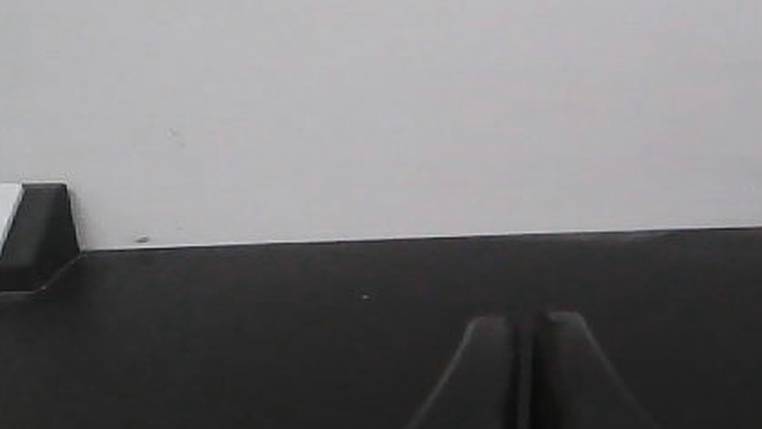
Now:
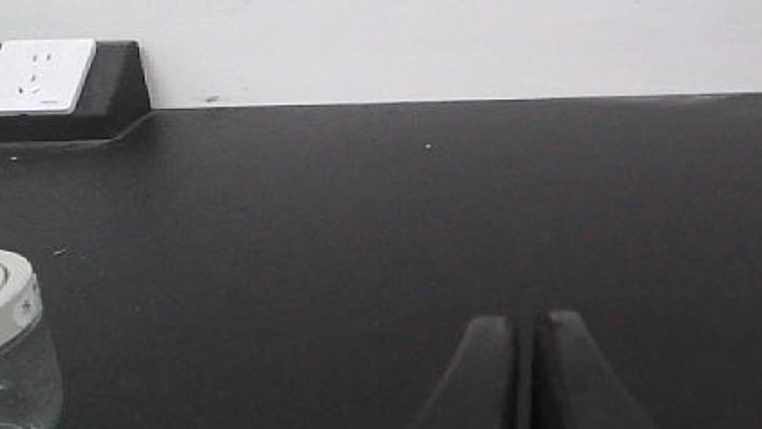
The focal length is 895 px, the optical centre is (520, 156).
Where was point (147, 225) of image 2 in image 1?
[72, 404]
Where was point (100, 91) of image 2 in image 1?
[26, 238]
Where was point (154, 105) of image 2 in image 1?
[82, 248]
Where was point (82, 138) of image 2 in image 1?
[5, 290]
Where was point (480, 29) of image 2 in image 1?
[420, 169]
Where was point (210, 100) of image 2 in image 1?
[141, 241]
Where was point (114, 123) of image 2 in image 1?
[41, 273]
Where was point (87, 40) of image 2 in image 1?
[13, 184]
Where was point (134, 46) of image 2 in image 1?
[63, 189]
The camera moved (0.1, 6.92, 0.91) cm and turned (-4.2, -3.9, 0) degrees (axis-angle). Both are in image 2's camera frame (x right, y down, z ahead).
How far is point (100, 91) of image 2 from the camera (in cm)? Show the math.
In image 1: (26, 238)
Lens distortion: small
Corrected for the turn = (26, 238) rotated by (4.2, 3.9, 0) degrees = (104, 170)
Parallax in y = 170 - 91 = 79 px
Pixels from centre = 170 - 156 = 14 px
Depth = (focal length · move down - pixels from centre · move ahead) / parallax = (895 · 6.92 - 14 · 0.91) / 79 = (6193.4 - 12.74) / 79 = 6180.66 / 79 = 78.2 cm
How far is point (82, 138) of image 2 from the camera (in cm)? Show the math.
In image 1: (5, 290)
Lens distortion: small
Corrected for the turn = (5, 290) rotated by (4.2, 3.9, 0) degrees = (87, 220)
Parallax in y = 220 - 138 = 82 px
Pixels from centre = 220 - 156 = 64 px
Depth = (focal length · move down - pixels from centre · move ahead) / parallax = (895 · 6.92 - 64 · 0.91) / 82 = (6193.4 - 58.24) / 82 = 6135.16 / 82 = 74.8 cm
